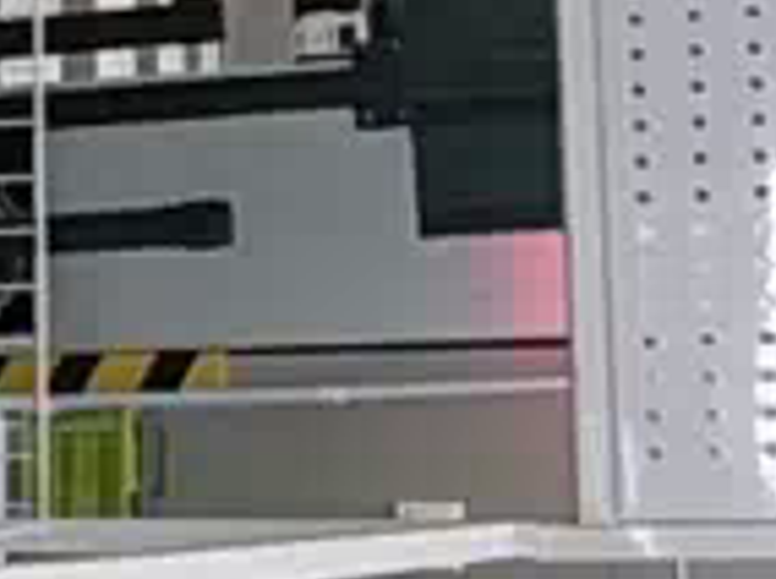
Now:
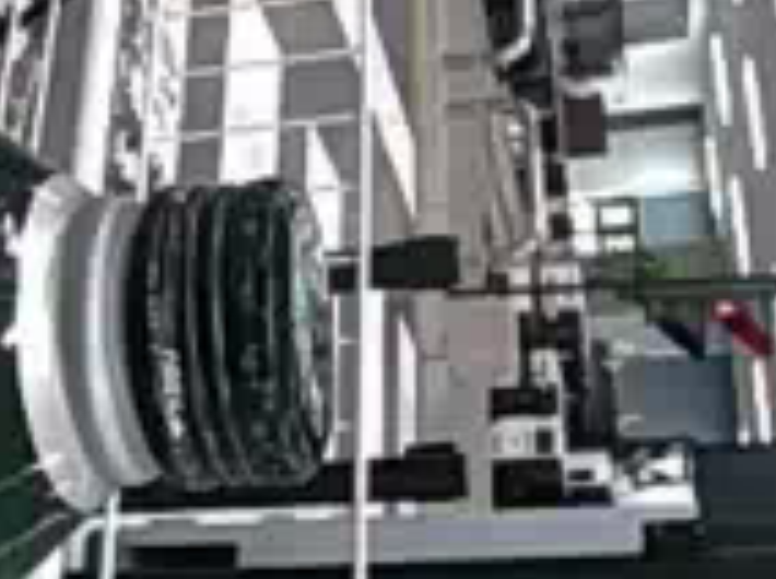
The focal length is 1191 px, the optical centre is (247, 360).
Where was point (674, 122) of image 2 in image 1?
out of view
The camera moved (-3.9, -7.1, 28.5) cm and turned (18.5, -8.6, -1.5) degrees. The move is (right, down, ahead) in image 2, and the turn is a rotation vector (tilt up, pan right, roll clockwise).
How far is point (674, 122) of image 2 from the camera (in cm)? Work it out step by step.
Match in image 1: out of view, so can't triangulate
Estimated depth ≈ 906.3 cm
